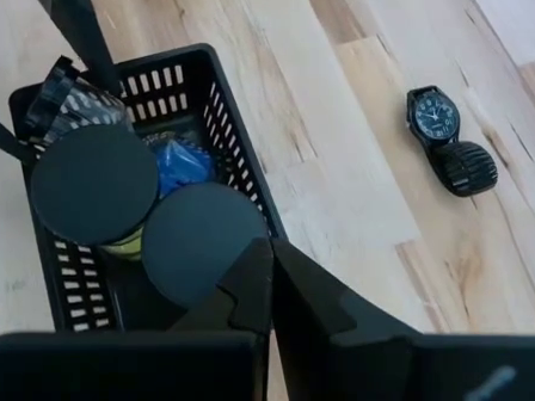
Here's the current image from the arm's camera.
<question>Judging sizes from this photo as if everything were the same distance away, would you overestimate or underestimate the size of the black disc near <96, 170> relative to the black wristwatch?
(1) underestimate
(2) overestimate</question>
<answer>(2)</answer>
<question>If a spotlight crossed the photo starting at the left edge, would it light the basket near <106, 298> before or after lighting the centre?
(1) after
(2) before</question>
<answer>(2)</answer>
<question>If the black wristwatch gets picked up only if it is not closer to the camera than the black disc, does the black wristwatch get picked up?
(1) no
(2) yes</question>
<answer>(2)</answer>
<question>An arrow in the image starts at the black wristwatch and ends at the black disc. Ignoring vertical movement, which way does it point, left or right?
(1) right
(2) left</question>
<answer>(2)</answer>
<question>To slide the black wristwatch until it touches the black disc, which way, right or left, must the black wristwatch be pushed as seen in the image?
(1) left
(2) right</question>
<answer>(1)</answer>
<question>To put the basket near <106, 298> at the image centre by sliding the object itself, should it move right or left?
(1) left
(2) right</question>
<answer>(2)</answer>
